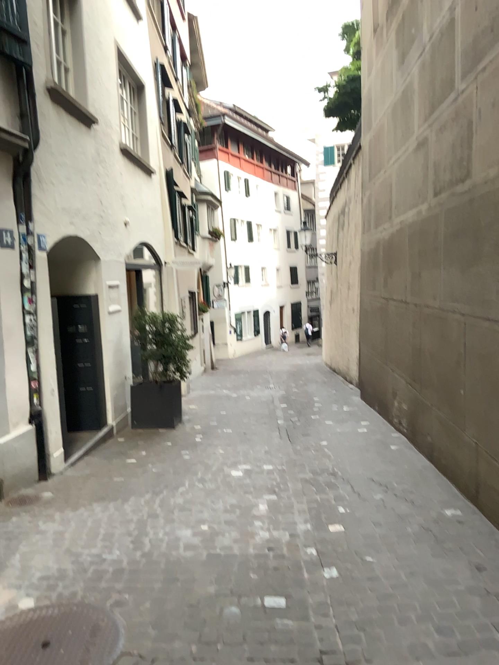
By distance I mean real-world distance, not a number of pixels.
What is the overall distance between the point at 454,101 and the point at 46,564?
427 centimetres

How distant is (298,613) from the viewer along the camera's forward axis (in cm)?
275

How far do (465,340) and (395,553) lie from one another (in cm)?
167

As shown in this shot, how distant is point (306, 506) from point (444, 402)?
1.46m

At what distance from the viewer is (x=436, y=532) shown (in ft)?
11.8

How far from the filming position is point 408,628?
8.44 ft

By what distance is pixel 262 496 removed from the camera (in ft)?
14.7

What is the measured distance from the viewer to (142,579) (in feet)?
10.3

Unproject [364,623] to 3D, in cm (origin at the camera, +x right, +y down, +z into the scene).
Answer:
(54, 140, 264)

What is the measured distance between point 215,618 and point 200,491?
6.26 ft

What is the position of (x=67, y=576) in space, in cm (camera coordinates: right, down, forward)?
(-105, 141, 317)

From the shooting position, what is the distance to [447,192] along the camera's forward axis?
14.5 ft

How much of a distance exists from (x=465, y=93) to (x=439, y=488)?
9.83ft

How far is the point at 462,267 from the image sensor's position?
4.15 meters

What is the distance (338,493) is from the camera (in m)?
4.47

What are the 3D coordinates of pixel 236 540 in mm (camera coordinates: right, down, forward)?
(-92, 1376, 3633)

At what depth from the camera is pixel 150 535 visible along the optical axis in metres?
3.74
